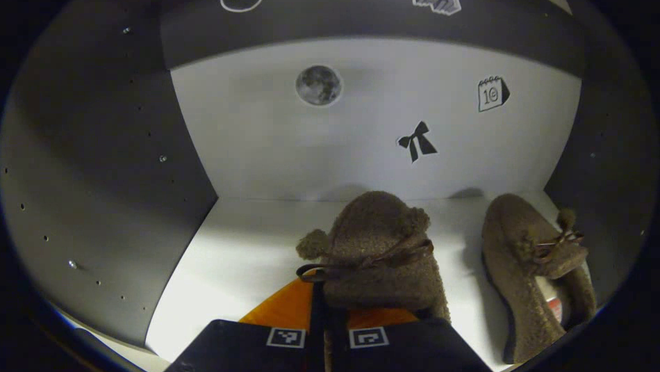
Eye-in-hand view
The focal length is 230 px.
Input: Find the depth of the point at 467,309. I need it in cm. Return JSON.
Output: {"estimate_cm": 14.5}
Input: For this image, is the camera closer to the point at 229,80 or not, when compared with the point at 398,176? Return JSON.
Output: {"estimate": true}
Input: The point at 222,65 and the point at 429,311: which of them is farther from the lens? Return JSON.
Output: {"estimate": "point at 222,65"}
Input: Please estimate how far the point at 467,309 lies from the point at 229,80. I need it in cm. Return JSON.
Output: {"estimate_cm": 33.0}
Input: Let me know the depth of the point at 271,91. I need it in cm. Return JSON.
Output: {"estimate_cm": 18.0}
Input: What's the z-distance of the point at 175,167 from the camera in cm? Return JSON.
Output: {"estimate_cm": 20.3}
